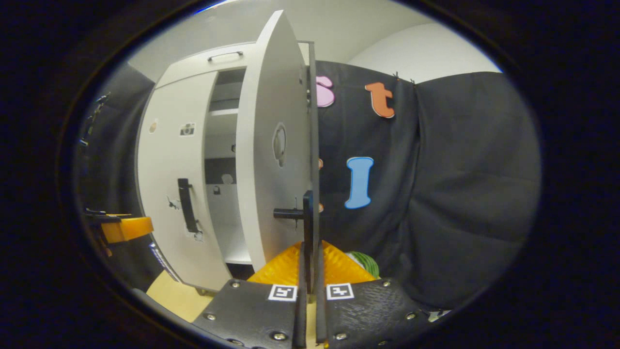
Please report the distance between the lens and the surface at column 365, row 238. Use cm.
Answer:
83.1
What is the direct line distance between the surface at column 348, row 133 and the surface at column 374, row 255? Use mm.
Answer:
903
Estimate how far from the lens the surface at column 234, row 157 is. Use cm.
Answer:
54.2
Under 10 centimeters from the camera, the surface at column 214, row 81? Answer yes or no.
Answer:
No.
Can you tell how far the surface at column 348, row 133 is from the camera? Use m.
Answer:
0.718
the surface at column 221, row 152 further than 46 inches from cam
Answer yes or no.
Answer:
No.
